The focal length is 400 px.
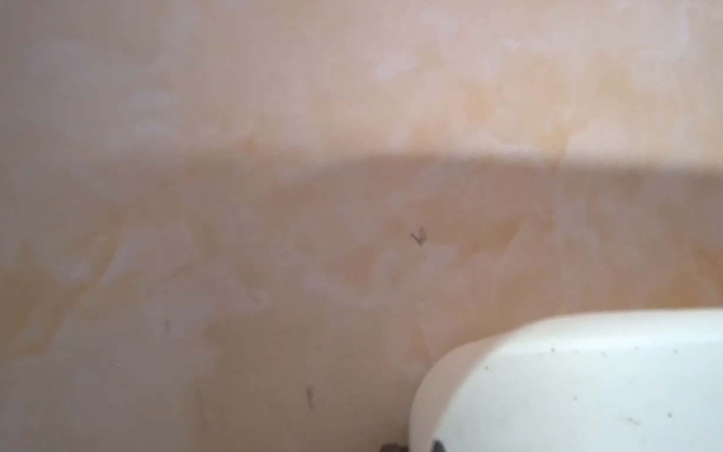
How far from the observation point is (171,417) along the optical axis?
0.093 meters

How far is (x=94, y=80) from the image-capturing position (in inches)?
4.13

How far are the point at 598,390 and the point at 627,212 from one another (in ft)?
0.165

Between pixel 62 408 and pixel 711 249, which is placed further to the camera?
pixel 711 249

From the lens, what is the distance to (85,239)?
0.323 feet

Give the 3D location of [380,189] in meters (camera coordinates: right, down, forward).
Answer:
(0.006, -0.009, 0.107)

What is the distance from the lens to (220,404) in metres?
0.095

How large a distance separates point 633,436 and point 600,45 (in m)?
0.110

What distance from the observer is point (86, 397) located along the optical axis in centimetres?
9.3

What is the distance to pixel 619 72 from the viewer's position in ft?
0.395

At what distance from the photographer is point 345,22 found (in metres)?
0.114

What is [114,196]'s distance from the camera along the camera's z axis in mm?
101

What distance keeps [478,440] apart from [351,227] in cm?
6.0

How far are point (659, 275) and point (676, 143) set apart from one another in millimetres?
42

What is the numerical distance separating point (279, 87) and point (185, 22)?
2.8cm

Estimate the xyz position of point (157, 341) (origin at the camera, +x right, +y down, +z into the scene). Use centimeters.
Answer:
(-4.6, 2.5, 9.6)

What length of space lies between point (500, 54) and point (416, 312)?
76 millimetres

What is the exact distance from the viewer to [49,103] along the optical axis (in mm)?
103

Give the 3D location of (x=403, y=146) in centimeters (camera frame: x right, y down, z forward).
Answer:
(1.2, -2.0, 10.9)
